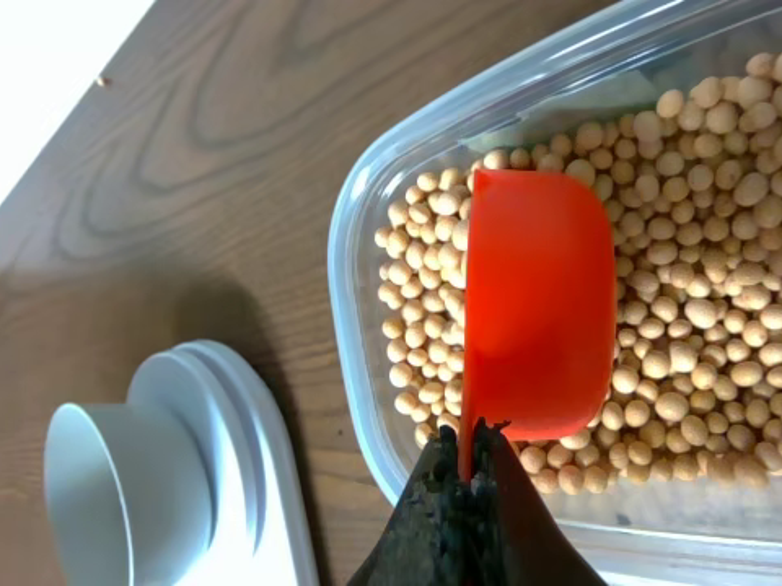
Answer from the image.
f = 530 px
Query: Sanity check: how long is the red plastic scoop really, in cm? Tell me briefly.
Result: 5.8 cm, roughly.
